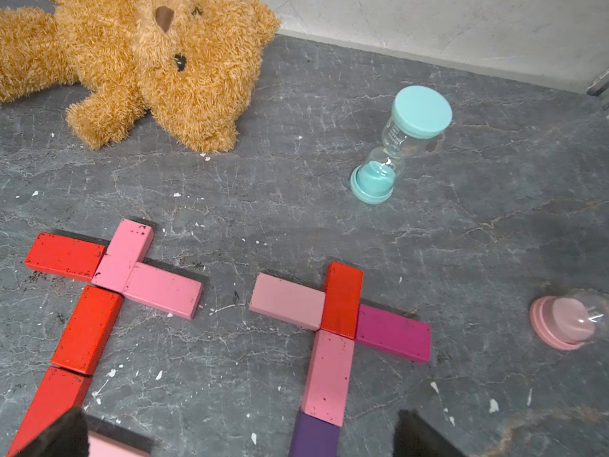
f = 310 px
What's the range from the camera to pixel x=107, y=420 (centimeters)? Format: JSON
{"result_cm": 20.0}
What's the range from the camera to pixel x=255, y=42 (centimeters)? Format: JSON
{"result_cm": 29.3}
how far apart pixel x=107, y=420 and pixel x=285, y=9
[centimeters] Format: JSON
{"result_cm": 48.9}
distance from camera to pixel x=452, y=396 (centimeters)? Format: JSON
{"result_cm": 27.2}
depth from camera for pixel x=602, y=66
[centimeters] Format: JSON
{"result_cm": 50.0}
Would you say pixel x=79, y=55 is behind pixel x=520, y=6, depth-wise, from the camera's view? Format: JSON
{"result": false}
